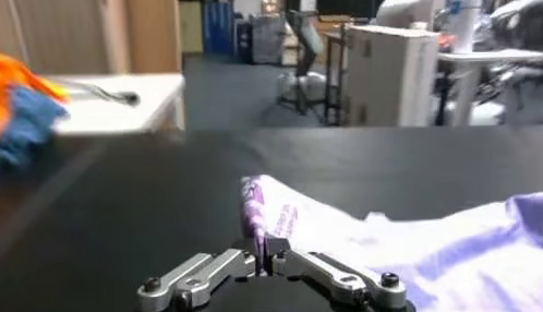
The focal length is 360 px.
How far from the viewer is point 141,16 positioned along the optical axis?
2047mm

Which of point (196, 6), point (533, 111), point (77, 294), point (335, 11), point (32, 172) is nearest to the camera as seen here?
point (77, 294)

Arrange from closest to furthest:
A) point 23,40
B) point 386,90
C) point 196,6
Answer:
point 386,90 → point 23,40 → point 196,6

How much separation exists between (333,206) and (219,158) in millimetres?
190

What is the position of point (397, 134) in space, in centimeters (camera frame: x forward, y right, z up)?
(59.7, 20.3, 3.4)

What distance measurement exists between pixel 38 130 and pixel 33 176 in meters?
0.12

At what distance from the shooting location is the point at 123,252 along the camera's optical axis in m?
0.32

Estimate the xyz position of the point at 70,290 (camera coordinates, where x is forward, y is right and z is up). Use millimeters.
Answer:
(275, -162, -108)

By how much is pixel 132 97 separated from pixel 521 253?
0.77 metres

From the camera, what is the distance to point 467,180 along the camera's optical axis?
454 millimetres

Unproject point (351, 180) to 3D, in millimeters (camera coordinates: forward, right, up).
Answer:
(451, 98, -31)

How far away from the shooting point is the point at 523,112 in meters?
3.39

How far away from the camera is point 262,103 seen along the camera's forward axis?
154.51 inches

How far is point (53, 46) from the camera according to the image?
5.761 ft

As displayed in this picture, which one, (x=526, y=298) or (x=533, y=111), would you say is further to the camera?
(x=533, y=111)

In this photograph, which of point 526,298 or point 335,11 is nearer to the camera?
point 526,298

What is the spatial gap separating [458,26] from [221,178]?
4.297 feet

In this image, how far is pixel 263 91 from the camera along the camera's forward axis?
4.45 m

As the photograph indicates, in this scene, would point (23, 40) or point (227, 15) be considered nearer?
point (23, 40)

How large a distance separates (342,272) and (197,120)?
10.778 feet

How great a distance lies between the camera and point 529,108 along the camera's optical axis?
3.48 meters

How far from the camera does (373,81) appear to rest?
1.58 m

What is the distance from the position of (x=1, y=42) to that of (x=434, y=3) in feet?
8.05
